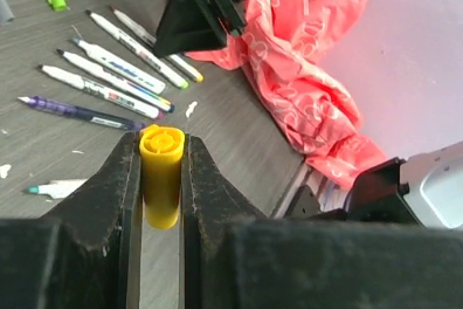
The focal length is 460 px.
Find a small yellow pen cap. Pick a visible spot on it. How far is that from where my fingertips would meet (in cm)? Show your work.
Where the fingertips would meet: at (157, 145), depth ≈ 14.9 cm
Small yellow pen cap: at (161, 176), depth ≈ 12.3 cm
Ahead = object depth − fingertip depth = 12.3 − 14.9 = -2.6 cm
Right of the fingertips ≈ 0.2 cm
Down from the fingertips ≈ 0.5 cm
Distance = √(ahead² + right² + down²) = √((-2.6)² + 0.2² + 0.5²) = 2.7 cm
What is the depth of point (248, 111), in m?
0.59
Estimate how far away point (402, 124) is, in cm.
71.2
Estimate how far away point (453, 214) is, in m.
0.40
